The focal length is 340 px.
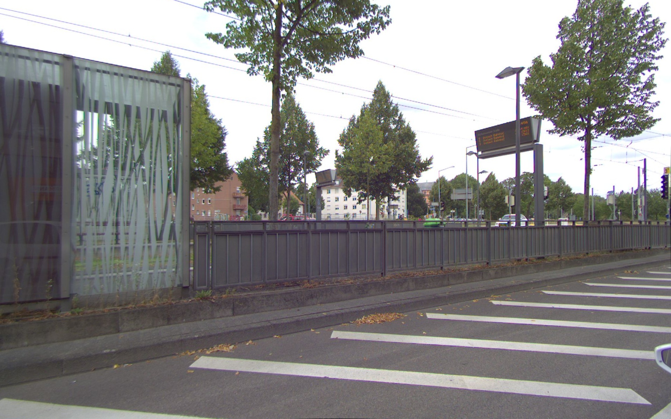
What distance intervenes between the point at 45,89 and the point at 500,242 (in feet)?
26.6

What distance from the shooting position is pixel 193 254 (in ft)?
14.3

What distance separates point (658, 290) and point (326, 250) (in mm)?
6552

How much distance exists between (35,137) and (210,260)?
2.26 m

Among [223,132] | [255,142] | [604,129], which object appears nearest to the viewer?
[604,129]

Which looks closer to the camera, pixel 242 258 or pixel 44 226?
pixel 44 226

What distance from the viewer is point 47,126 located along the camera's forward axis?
149 inches

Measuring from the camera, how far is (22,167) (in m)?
3.65

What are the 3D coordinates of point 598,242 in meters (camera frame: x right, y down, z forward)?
(7.55, 0.86, 9.98)

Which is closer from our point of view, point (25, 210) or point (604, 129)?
point (25, 210)

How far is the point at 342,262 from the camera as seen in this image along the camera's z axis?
5.54 metres

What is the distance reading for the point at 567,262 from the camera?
885 centimetres

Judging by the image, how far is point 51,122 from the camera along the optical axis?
3.80 meters

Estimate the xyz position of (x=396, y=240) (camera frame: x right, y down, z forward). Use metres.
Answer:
(1.03, 0.48, 6.08)

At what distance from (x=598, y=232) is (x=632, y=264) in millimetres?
1126

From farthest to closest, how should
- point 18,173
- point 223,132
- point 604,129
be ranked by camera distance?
point 223,132, point 604,129, point 18,173

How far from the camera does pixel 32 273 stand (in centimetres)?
368

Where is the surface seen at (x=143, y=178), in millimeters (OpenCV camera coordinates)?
(-2335, -388, 4132)

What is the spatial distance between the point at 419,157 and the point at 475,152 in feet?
92.4

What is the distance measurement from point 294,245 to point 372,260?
1506mm

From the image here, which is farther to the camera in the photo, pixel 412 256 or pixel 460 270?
pixel 460 270

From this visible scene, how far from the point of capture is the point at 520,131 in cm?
892

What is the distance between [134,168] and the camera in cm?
411
